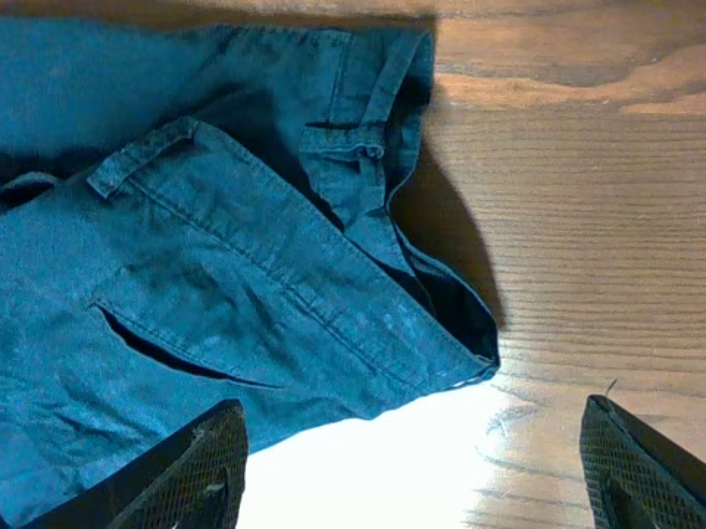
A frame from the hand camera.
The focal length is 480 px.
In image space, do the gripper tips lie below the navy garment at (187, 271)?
yes
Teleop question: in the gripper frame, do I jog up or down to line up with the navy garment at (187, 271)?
down
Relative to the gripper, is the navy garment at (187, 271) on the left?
yes
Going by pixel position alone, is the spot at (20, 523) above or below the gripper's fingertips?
below
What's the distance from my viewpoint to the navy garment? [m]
0.248 meters
